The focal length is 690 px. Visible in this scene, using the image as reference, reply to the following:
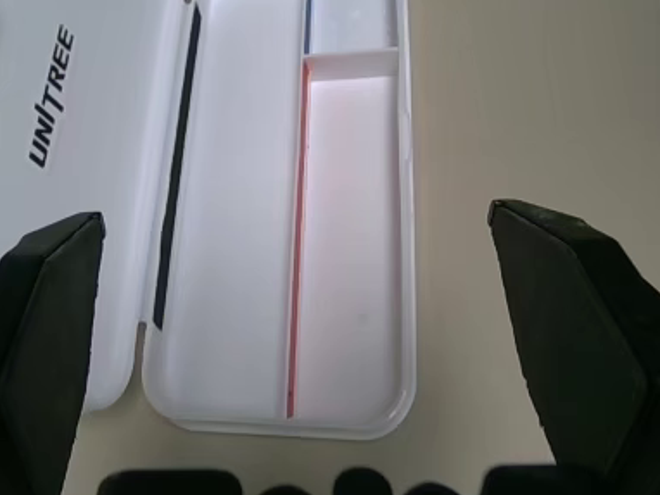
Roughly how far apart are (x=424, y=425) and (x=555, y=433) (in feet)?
0.385

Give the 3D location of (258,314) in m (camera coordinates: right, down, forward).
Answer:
(-0.024, 0.023, 0.230)

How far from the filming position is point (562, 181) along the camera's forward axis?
239 millimetres

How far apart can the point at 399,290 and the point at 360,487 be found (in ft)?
0.534

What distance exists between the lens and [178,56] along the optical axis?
10.23 inches

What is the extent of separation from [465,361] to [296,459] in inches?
2.41

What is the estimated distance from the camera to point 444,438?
0.214 metres

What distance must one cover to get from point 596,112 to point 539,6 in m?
0.051

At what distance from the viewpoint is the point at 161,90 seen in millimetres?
254

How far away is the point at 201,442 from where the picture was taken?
0.725ft

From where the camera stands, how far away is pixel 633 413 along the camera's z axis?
0.269ft

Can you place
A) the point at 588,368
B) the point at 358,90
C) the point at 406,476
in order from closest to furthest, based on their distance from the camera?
the point at 588,368, the point at 406,476, the point at 358,90

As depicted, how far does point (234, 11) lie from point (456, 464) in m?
0.193

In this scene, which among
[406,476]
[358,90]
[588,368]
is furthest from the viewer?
[358,90]

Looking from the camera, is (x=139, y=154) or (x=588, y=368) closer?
(x=588, y=368)

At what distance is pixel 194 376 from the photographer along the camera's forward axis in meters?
0.225

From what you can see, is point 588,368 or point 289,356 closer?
point 588,368

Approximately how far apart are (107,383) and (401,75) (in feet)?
0.490

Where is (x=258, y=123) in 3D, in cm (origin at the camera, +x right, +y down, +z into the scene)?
(-2.7, -4.7, 25.6)

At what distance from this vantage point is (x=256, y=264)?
0.236 meters

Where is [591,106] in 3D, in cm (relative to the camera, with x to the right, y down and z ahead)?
(9.1, -5.0, 24.8)

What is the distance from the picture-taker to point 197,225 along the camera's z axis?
24.3 cm
